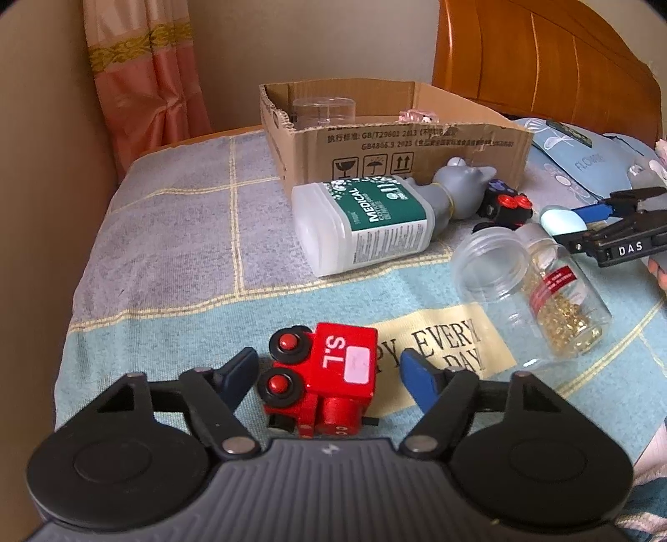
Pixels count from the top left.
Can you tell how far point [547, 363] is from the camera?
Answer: Approximately 15.5 cm
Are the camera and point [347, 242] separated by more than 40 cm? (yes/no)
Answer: No
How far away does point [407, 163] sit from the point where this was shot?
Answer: Approximately 23.2 cm
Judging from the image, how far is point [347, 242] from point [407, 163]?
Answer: Approximately 10.2 cm
